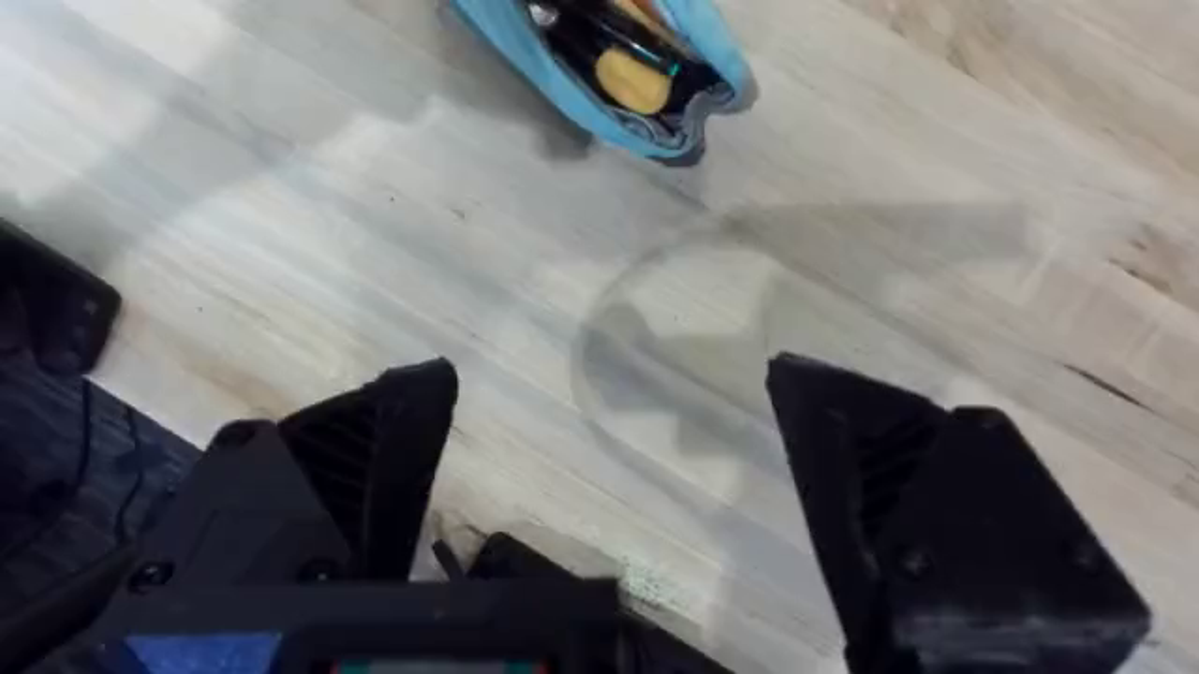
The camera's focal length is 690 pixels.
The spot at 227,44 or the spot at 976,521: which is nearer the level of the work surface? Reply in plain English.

The spot at 227,44 is lower.

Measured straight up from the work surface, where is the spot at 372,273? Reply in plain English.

Its height is 0.000 m.

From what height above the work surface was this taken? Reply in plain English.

The camera is at 0.412 m.

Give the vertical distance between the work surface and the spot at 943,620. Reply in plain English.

Its height is 0.343 m.

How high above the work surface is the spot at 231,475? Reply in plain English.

It's 0.321 m up.

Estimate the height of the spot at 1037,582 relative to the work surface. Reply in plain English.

Its height is 0.338 m.

